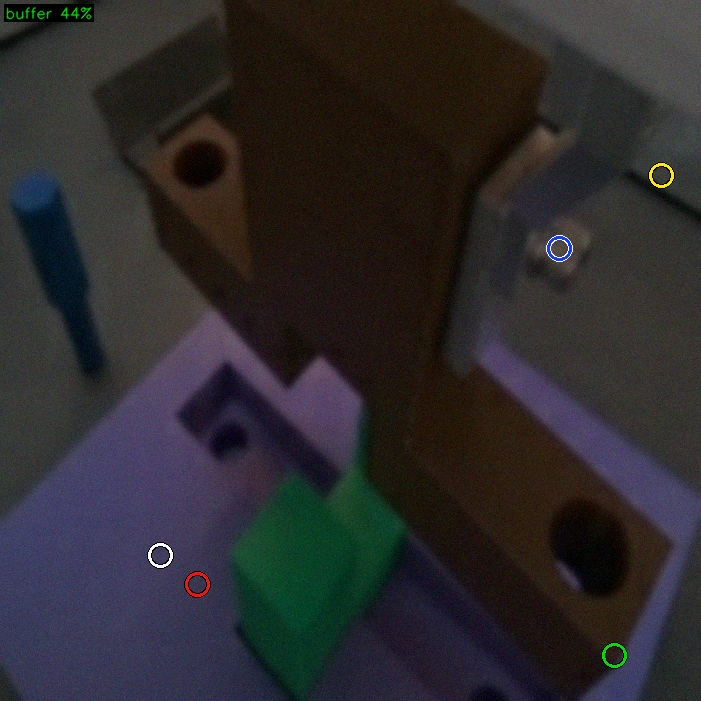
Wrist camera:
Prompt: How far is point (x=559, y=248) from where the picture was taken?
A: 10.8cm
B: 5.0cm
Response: A: 10.8cm

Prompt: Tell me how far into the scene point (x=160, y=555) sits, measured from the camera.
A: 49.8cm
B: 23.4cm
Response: B: 23.4cm

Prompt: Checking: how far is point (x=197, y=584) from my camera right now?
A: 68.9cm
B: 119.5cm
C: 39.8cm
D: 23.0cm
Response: D: 23.0cm

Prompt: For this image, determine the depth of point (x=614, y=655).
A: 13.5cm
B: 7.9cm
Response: A: 13.5cm

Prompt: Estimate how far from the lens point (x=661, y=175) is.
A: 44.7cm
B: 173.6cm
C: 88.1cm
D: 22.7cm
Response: A: 44.7cm

